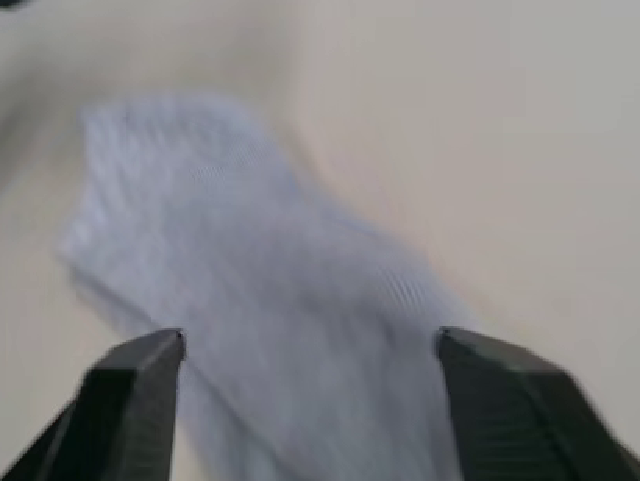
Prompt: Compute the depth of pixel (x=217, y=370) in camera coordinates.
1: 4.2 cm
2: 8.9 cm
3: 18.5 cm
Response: 3: 18.5 cm

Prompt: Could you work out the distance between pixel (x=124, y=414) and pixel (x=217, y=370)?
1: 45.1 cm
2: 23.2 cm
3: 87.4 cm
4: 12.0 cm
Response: 4: 12.0 cm

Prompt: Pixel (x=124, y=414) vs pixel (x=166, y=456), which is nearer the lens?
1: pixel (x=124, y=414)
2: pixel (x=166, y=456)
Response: 1: pixel (x=124, y=414)

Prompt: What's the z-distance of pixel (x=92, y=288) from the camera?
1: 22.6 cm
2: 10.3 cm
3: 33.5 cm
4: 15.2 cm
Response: 1: 22.6 cm

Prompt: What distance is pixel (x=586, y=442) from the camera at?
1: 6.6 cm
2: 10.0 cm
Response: 1: 6.6 cm

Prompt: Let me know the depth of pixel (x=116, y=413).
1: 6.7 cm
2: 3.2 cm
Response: 1: 6.7 cm

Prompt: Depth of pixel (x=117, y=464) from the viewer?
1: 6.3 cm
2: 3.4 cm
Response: 1: 6.3 cm

